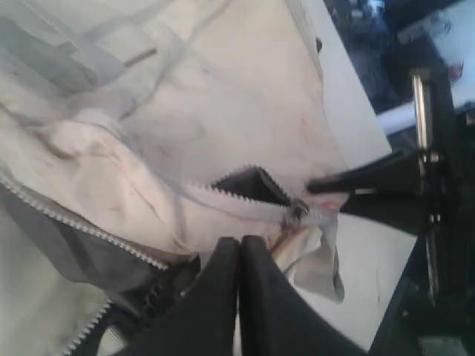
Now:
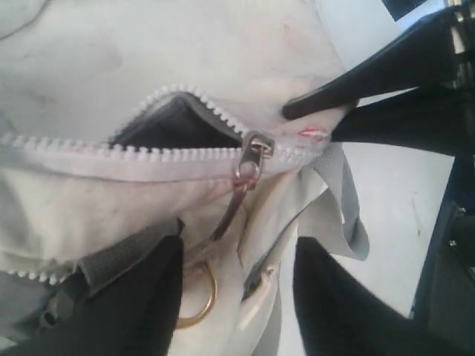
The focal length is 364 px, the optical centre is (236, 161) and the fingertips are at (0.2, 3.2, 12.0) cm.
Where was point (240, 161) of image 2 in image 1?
[289, 215]
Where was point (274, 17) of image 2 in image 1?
[295, 113]
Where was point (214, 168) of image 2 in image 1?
[275, 216]
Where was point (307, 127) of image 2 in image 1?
[326, 201]
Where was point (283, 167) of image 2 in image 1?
[309, 224]
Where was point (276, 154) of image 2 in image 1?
[309, 215]
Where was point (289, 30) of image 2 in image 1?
[306, 125]
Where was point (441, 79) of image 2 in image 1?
[412, 188]
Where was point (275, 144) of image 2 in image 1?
[309, 209]
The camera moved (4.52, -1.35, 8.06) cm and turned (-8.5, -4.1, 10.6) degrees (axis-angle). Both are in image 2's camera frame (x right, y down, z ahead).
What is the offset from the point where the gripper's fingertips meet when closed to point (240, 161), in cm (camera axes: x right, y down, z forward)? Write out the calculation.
Match in image 1: (289, 215)
Lens distortion: small
Corrected for the turn = (289, 215) rotated by (8.5, 4.1, -10.6) degrees = (319, 148)
Disparity in x = 319 - 240 = 79 px
Pixels from centre = 319 - 236 = 83 px
Depth = (focal length × move right - pixels from centre × move ahead) / disparity = (364 × 4.52 - 83 × 8.06) / 79 = (1645.28 - 668.98) / 79 = 976.3 / 79 = 12.4 cm
Right of the camera = (x - centre x) × depth / focal length = (240 - 236) × 12.4 / 364 = 0.1 cm
Down from the camera = (y - centre y) × depth / focal length = (161 - 161) × 12.4 / 364 = 0.0 cm
From the fingertips = (right, down, depth) - fingertips = (0.1, 0.0, 12.4) - (0.2, 3.2, 12.0) = (-0.1, -3.2, 0.4) cm
Between the fingers? no
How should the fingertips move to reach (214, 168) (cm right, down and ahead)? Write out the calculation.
Match in image 1: (275, 216)
Lens distortion: small
Corrected for the turn = (275, 216) rotated by (8.5, 4.1, -10.6) degrees = (306, 152)
Disparity in x = 306 - 214 = 92 px
Pixels from centre = 306 - 236 = 70 px
Depth = (focal length × move right - pixels from centre × move ahead) / disparity = (364 × 4.52 - 70 × 8.06) / 92 = (1645.28 - 564.2) / 92 = 1081.08 / 92 = 11.8 cm
Right of the camera = (x - centre x) × depth / focal length = (214 - 236) × 11.8 / 364 = -0.7 cm
Down from the camera = (y - centre y) × depth / focal length = (168 - 161) × 11.8 / 364 = 0.2 cm
From the fingertips = (right, down, depth) - fingertips = (-0.7, 0.2, 11.8) - (0.2, 3.2, 12.0) = (-0.9, -3.0, -0.2) cm
Between the fingers? no
